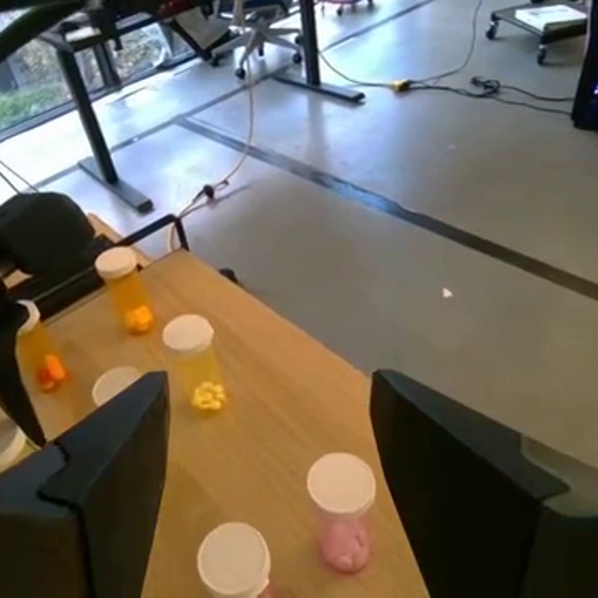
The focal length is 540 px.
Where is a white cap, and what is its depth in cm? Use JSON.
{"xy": [235, 563], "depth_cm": 19.2}
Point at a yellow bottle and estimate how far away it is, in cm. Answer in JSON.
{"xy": [39, 357], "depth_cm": 35.3}
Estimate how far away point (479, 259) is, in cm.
183.7
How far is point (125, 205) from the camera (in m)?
2.559
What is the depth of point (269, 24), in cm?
341.4
